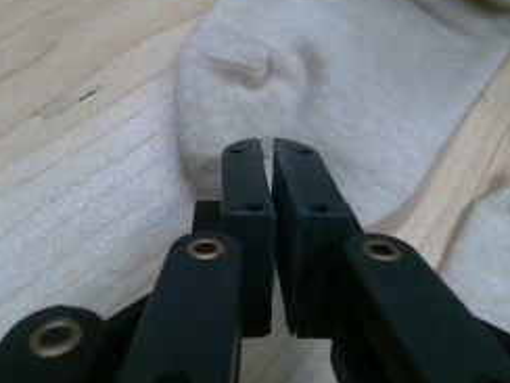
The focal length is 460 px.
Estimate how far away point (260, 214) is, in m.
0.072
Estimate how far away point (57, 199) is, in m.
0.112
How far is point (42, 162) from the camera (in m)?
0.116
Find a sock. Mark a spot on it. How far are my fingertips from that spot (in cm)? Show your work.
Where the fingertips would meet: pixel (260, 183), depth ≈ 11.4 cm
Sock: pixel (345, 51), depth ≈ 12.5 cm
Forward = object depth − fingertip depth = 12.5 − 11.4 = 1.1 cm
Right of the fingertips ≈ 2.5 cm
Down from the fingertips ≈ -3.6 cm
Total distance = √(forward² + right² + down²) = √(1.1² + 2.5² + (-3.6)²) = 4.5 cm
